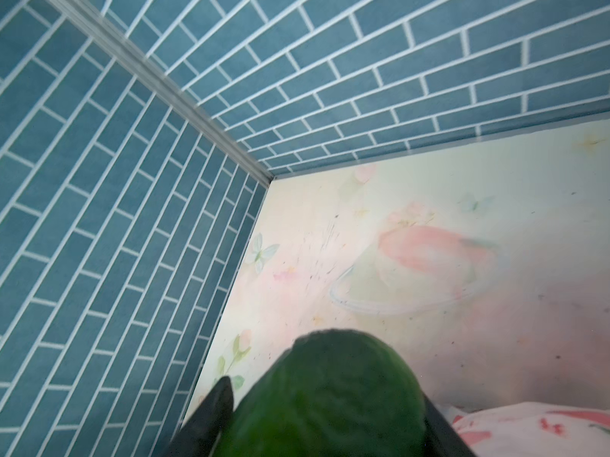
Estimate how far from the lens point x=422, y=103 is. That's 44.3 centimetres.
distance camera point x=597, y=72 Depth: 32.8 centimetres.
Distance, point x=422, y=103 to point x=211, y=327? Around 68.5 centimetres.
